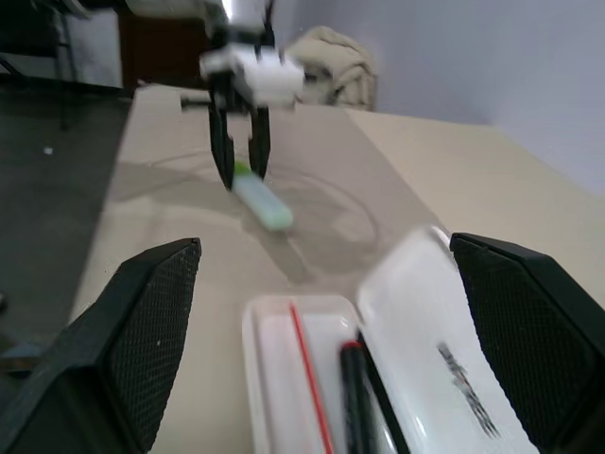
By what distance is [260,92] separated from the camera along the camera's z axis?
270 millimetres

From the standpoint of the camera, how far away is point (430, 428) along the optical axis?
9.07 inches

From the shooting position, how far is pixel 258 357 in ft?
0.87

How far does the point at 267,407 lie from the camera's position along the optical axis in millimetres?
236

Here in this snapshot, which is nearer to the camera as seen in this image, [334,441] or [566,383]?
[566,383]

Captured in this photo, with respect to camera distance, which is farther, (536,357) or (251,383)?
(251,383)

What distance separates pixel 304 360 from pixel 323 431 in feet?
0.17

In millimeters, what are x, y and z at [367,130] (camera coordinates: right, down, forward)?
(132, -181, 704)

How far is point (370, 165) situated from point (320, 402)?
40.3 centimetres

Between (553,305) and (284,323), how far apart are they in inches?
9.46

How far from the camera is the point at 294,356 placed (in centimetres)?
26.9

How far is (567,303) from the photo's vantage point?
6.4 cm

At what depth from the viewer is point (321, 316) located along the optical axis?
0.30 m

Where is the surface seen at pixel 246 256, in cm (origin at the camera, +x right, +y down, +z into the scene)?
(-4.8, 2.8, 35.0)

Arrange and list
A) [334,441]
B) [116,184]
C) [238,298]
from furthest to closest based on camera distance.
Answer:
[116,184] → [238,298] → [334,441]

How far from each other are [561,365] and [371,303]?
236 millimetres

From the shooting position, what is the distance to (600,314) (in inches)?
2.44

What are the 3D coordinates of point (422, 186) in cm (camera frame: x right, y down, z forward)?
(18.6, -6.0, 55.6)

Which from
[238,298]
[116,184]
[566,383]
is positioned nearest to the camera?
[566,383]

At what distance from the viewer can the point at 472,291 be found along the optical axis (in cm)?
9.2

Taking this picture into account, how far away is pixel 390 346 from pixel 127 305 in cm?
24.0

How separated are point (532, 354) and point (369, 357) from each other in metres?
0.21

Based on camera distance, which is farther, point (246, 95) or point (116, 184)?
point (116, 184)
